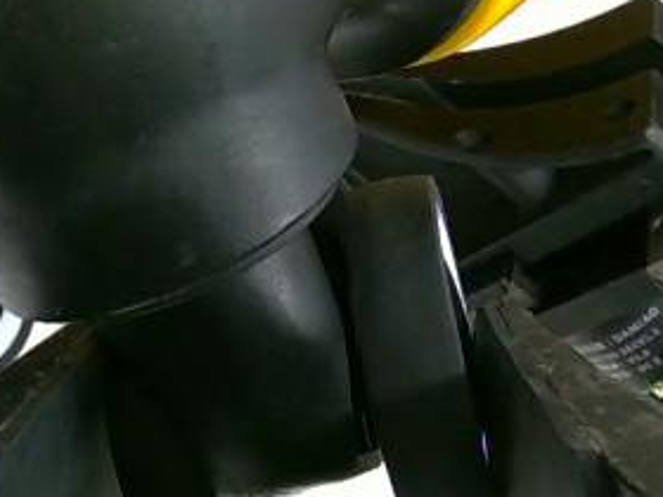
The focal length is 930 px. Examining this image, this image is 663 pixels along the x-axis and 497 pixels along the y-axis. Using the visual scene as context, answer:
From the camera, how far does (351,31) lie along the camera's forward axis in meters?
0.108

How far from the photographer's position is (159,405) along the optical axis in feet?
0.400

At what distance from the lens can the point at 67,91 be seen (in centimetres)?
8.5

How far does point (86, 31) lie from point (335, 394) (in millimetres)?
57

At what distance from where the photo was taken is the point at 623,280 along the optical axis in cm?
21.0

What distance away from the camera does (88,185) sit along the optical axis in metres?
0.093

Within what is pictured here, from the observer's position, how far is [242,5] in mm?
87

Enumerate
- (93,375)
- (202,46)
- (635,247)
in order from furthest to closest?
(635,247) → (93,375) → (202,46)

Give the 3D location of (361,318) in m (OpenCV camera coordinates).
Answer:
(0.004, 0.009, 0.122)

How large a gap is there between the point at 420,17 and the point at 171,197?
38mm

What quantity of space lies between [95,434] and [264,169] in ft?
0.141

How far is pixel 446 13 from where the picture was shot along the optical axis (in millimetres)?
109

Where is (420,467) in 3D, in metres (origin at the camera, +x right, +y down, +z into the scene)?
(0.012, 0.028, 0.121)

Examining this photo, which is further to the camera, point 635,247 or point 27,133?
point 635,247

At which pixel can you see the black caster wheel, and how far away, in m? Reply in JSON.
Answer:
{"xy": [297, 384], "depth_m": 0.116}

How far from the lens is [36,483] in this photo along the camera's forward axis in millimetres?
96

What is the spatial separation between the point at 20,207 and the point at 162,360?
0.097 ft

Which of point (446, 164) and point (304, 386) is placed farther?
point (446, 164)
